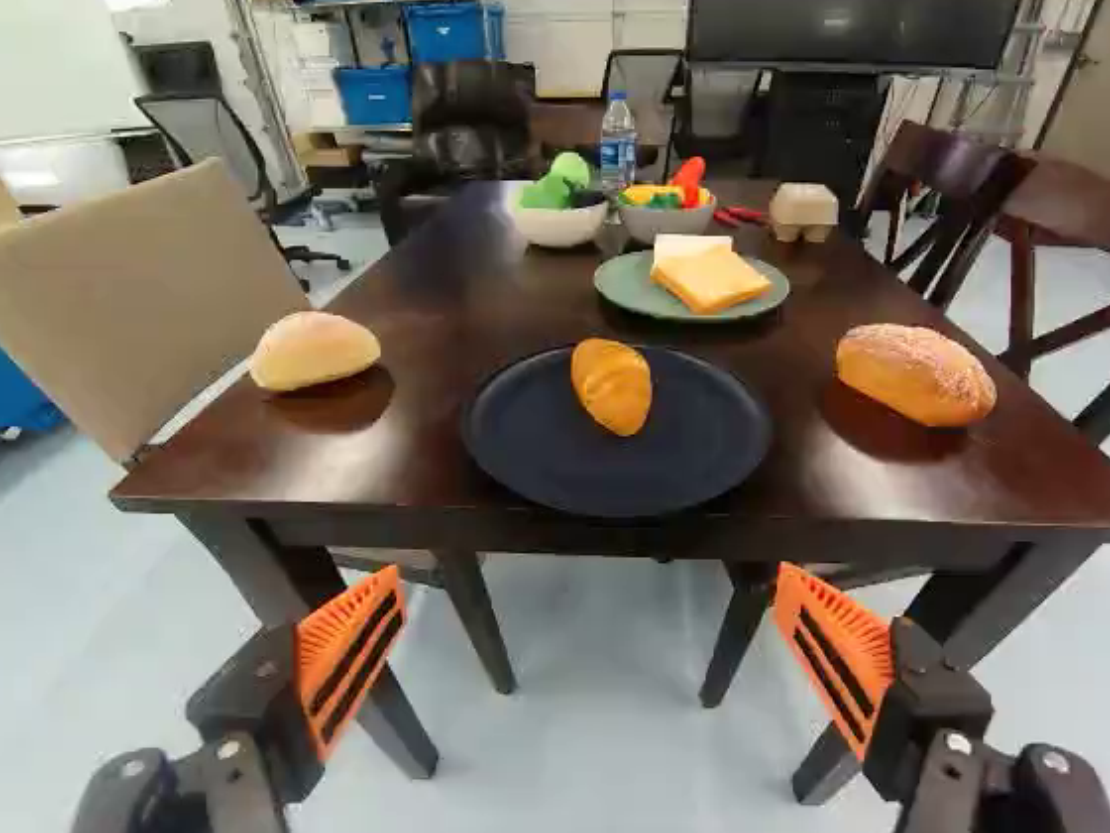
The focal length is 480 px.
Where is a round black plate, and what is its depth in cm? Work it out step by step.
Location: (522, 443)
Opposite edges: (462, 432), (770, 432)
Size in pixels = 770 - 462 = 308 px
Real size ≈ 24.6 cm
Depth = focal length × real size / size in pixels = 480 × 24.6 / 308 = 38.3 cm
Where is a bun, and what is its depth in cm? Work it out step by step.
Location: (314, 354)
Opposite edges: (302, 313), (320, 384)
Size in pixels = √((320 - 302)² + (384 - 313)²) = 73 px
Real size ≈ 6.7 cm
Depth = focal length × real size / size in pixels = 480 × 6.7 / 73 = 44.1 cm
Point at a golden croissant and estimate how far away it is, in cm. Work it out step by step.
Location: (613, 387)
Opposite edges: (573, 386), (651, 386)
Size in pixels = 651 - 573 = 78 px
Real size ≈ 6.5 cm
Depth = focal length × real size / size in pixels = 480 × 6.5 / 78 = 40.0 cm
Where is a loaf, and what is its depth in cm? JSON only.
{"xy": [916, 375], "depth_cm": 39.4}
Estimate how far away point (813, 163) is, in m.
2.87
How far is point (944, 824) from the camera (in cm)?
9.0
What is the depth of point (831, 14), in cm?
256.3
